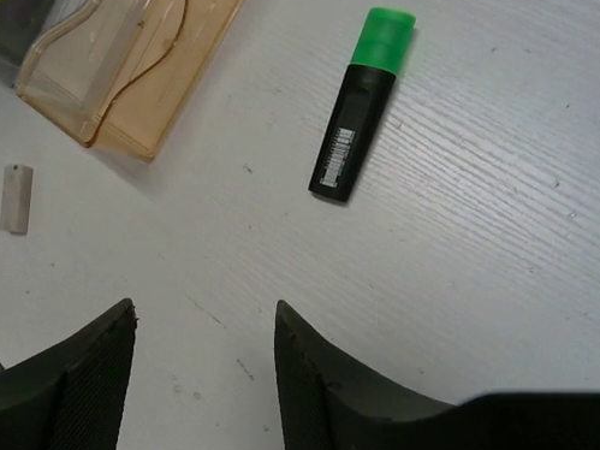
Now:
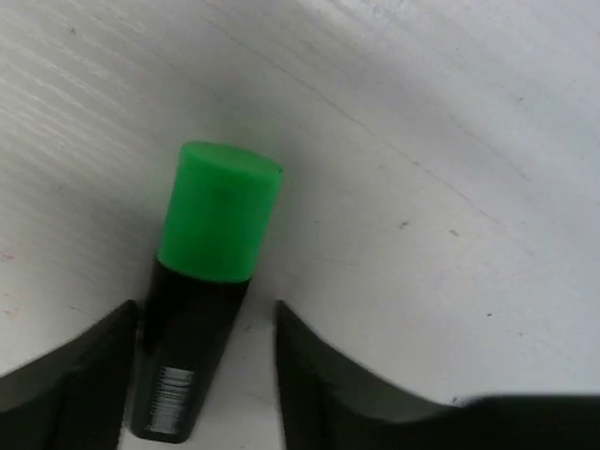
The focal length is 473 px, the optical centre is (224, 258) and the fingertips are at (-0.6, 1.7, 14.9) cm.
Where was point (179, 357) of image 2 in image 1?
[349, 120]
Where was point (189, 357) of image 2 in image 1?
[355, 120]
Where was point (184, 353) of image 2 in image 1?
[353, 116]
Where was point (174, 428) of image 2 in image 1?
[336, 182]
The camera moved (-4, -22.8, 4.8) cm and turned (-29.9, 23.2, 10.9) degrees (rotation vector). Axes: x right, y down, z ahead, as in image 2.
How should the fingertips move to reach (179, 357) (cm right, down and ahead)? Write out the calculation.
In image 1: (349, 120)
Lens distortion: small
Corrected for the turn = (349, 120) rotated by (29.9, -23.2, -10.9) degrees = (91, -242)
Parallax in y = -242 - 357 = -599 px
Pixels from centre = -242 - 258 = -500 px
Depth = (focal length · move down - pixels from centre · move ahead) / parallax = (473 · (-22.8) - (-500) · 4.8) / (-599) = (-10784.4 - (-2400)) / (-599) = -8384.4 / (-599) = 14.0 cm
Right of the camera = (x - centre x) · depth / focal length = (179 - 224) · 14.0 / 473 = -1.3 cm
Down from the camera = (y - centre y) · depth / focal length = (357 - 258) · 14.0 / 473 = 2.9 cm
Offset = (right, down, depth) - fingertips = (-1.3, 2.9, 14.0) - (-0.6, 1.7, 14.9) = (-0.7, 1.2, -0.9) cm
Would the fingertips close on that exact spot? yes
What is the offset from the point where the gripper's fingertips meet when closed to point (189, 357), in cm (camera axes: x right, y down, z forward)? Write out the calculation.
In image 1: (355, 120)
Lens distortion: small
Corrected for the turn = (355, 120) rotated by (29.9, -23.2, -10.9) degrees = (99, -241)
Parallax in y = -241 - 357 = -598 px
Pixels from centre = -241 - 258 = -499 px
Depth = (focal length · move down - pixels from centre · move ahead) / parallax = (473 · (-22.8) - (-499) · 4.8) / (-598) = (-10784.4 - (-2395.2)) / (-598) = -8389.2 / (-598) = 14.0 cm
Right of the camera = (x - centre x) · depth / focal length = (189 - 224) · 14.0 / 473 = -1.0 cm
Down from the camera = (y - centre y) · depth / focal length = (357 - 258) · 14.0 / 473 = 2.9 cm
Offset = (right, down, depth) - fingertips = (-1.0, 2.9, 14.0) - (-0.6, 1.7, 14.9) = (-0.4, 1.2, -0.9) cm
Would the fingertips close on that exact spot? yes
